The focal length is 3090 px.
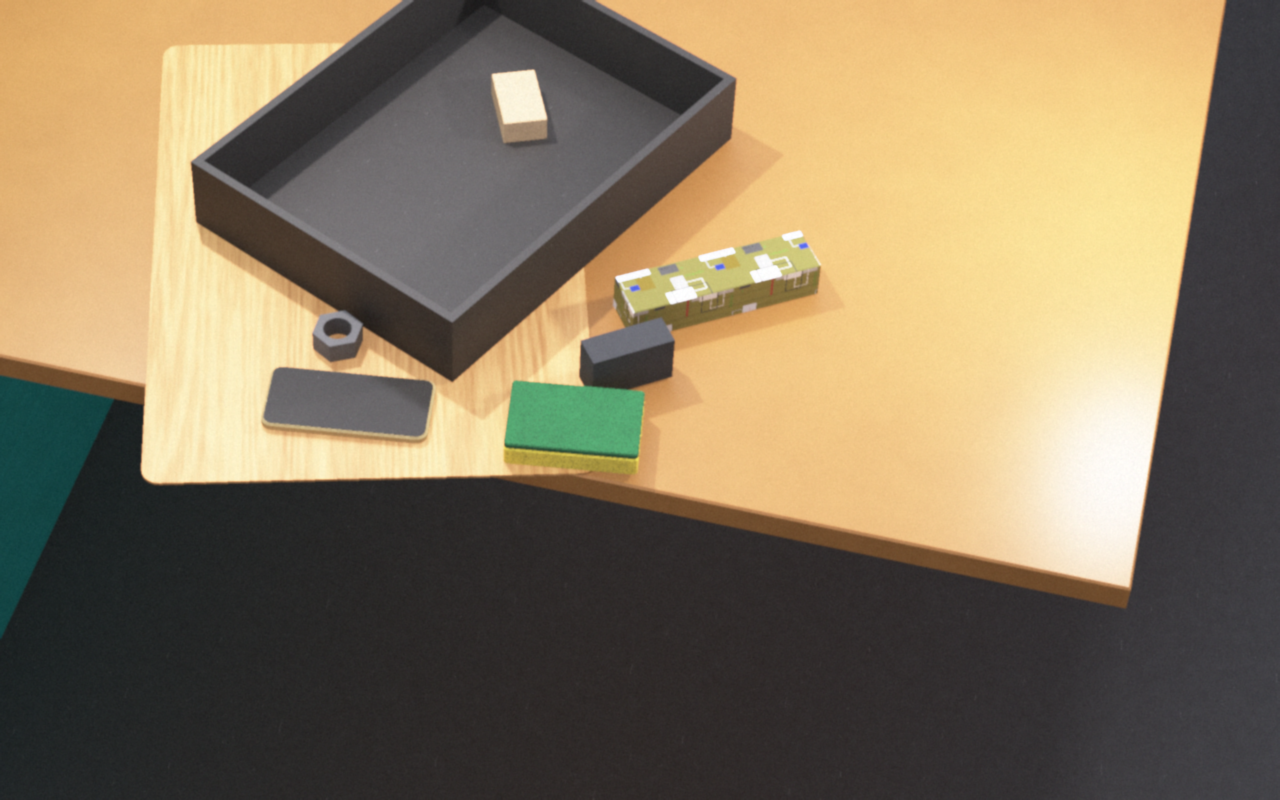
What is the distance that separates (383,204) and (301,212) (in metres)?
0.07

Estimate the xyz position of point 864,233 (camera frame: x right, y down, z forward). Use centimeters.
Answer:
(20.3, -15.1, 279.5)

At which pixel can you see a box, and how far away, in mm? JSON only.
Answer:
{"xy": [519, 106], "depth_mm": 2842}

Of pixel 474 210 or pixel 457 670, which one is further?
pixel 457 670

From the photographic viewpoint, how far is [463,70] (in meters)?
2.91

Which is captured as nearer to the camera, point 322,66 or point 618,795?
point 322,66

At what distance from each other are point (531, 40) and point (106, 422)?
88.8 cm

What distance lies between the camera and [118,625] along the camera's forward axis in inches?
132.74

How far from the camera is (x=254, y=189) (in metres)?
2.79

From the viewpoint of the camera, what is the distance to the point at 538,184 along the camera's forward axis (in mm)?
2811

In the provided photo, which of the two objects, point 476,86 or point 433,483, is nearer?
point 476,86

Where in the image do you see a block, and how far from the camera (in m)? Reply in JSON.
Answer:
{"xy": [628, 356], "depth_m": 2.620}

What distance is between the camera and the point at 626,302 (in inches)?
105.47

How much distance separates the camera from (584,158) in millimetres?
2836

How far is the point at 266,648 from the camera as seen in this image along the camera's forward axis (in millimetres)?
3359

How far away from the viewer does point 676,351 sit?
2.69 metres

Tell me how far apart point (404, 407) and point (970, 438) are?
0.48 meters

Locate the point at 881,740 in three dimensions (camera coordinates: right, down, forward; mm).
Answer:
(259, 365, 3313)

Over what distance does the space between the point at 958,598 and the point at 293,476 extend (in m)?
1.10
